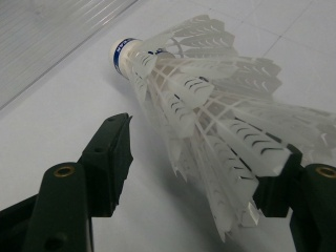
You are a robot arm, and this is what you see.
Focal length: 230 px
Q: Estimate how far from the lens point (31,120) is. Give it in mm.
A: 159
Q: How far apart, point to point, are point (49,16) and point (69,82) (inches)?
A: 3.6
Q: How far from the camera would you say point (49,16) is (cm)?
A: 21.4
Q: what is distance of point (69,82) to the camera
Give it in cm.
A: 17.0
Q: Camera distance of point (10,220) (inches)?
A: 2.4
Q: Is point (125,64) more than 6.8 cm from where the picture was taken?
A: Yes.
